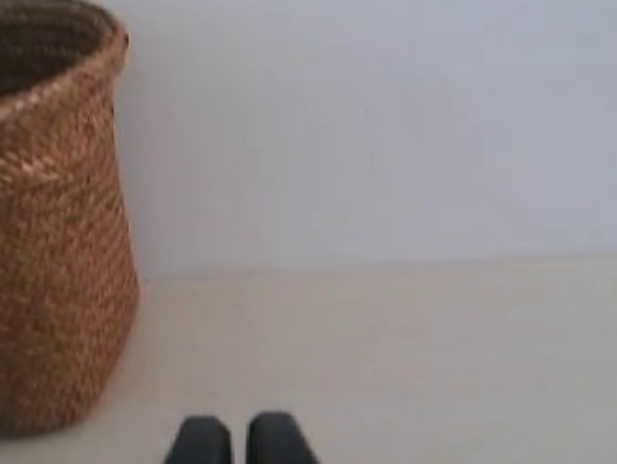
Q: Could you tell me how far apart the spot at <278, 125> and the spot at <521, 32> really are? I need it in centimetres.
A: 18.7 centimetres
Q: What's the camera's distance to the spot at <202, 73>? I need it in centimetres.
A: 68.9 centimetres
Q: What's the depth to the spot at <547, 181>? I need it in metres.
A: 0.718 metres
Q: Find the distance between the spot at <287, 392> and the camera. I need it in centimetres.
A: 62.2 centimetres
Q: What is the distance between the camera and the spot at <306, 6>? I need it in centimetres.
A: 66.1 centimetres
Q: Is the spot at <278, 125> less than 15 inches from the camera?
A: no
